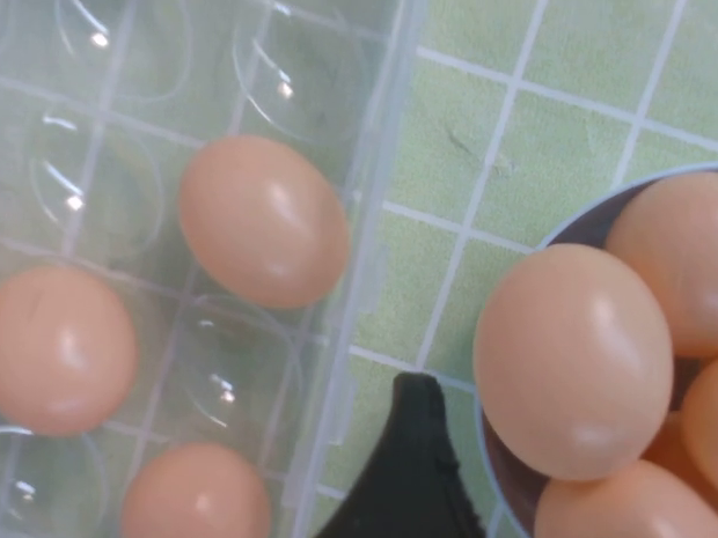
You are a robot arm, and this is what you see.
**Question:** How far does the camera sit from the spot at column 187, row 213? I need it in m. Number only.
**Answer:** 0.187

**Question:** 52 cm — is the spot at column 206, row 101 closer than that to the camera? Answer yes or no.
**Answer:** yes

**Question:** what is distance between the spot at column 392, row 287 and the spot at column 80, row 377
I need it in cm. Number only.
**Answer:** 9.5

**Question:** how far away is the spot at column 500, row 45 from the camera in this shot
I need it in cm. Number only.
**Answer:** 21.5

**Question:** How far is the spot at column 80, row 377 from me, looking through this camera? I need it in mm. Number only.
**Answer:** 189

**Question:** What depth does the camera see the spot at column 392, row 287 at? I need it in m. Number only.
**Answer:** 0.225

